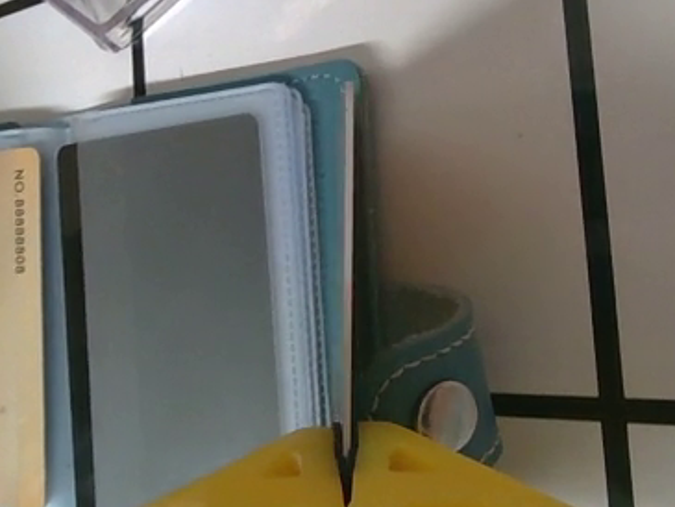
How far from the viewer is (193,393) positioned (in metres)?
0.146

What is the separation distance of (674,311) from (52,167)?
13.1 centimetres

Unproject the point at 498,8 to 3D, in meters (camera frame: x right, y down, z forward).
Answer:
(0.028, -0.043, 0.125)

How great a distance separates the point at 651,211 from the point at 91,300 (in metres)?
0.113

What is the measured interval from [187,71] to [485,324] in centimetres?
8.6

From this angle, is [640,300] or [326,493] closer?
[326,493]

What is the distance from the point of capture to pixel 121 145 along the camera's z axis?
0.154 meters

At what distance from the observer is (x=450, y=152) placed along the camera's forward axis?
130 mm

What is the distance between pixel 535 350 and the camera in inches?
4.90

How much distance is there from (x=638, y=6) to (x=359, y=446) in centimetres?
8.1

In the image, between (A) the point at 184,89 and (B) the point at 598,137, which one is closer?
(B) the point at 598,137

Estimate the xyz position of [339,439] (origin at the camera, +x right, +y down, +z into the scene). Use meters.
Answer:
(0.000, 0.021, 0.086)

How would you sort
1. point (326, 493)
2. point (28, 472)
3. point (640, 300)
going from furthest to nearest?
point (28, 472) > point (640, 300) > point (326, 493)

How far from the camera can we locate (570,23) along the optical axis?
119mm

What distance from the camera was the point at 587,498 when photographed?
0.121 meters

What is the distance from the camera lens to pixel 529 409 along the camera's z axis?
0.412ft

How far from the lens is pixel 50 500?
16.7 cm

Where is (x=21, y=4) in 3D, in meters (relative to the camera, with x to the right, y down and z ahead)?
(-0.085, -0.067, 0.191)

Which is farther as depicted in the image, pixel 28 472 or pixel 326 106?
pixel 28 472

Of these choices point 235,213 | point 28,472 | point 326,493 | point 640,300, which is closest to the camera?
point 326,493

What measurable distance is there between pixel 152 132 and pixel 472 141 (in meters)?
0.066

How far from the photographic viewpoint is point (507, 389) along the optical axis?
12.7cm
